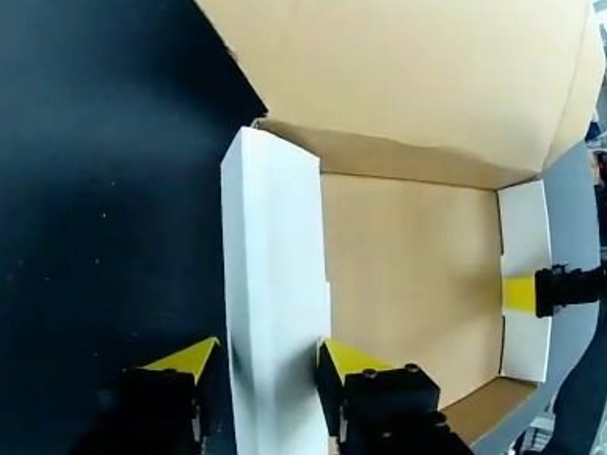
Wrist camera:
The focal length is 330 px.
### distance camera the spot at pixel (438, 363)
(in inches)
6.5

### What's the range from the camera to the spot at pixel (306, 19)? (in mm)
80

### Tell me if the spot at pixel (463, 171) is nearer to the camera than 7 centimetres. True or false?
false

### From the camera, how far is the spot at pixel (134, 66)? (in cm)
11.0

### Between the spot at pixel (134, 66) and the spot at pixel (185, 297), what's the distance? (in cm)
9.4

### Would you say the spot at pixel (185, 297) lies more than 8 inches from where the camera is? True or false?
false

